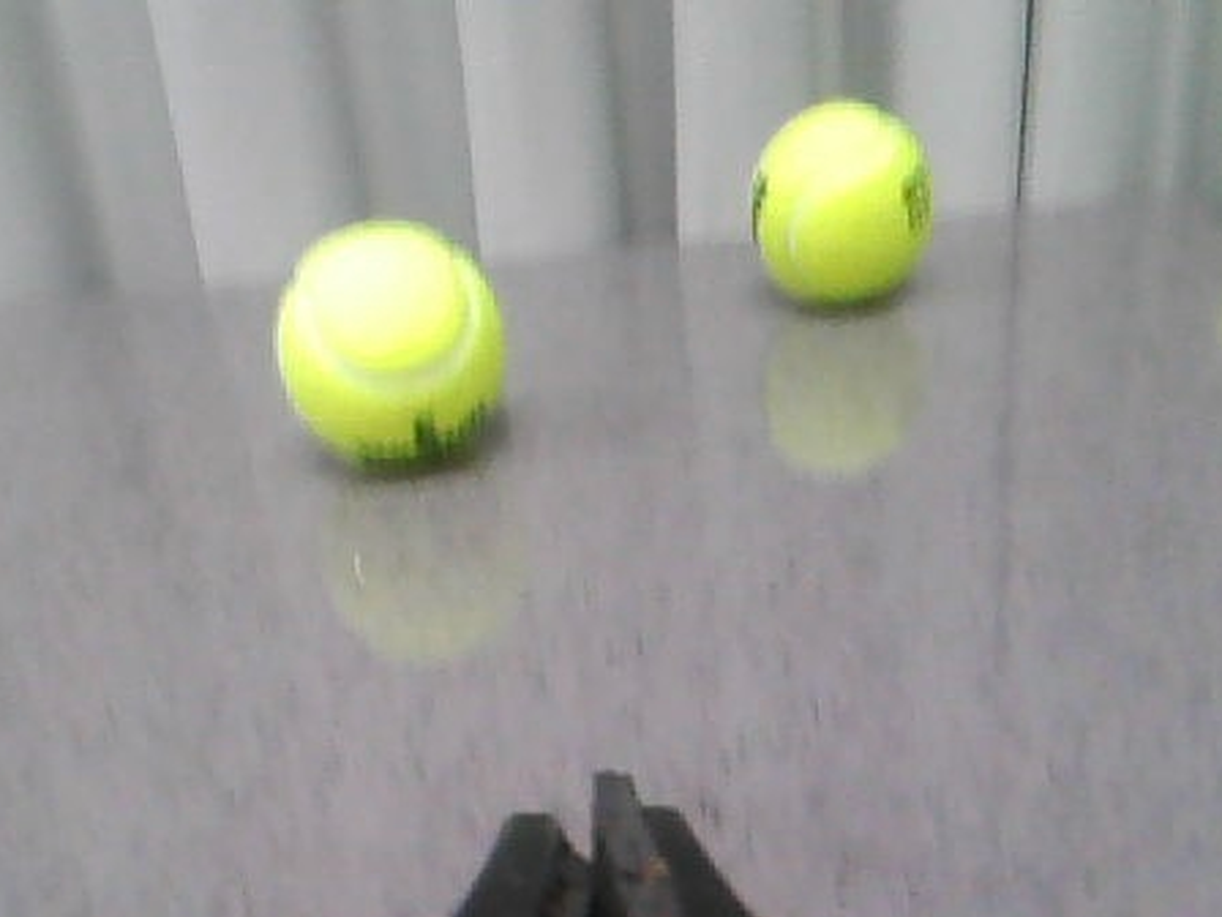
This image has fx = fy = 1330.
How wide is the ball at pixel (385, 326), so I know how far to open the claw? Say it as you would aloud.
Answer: seven centimetres
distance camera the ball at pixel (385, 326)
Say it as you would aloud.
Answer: thirty-eight centimetres
